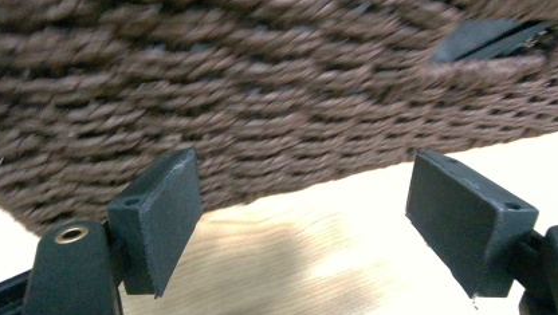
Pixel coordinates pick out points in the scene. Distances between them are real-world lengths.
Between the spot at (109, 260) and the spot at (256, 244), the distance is 0.080 meters.
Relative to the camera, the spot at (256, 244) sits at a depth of 0.131 meters.
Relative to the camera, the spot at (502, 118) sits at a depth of 0.175 meters.
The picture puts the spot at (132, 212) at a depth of 0.064 meters.
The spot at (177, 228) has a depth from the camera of 0.081 meters.
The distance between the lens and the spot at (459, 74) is 0.128 meters.
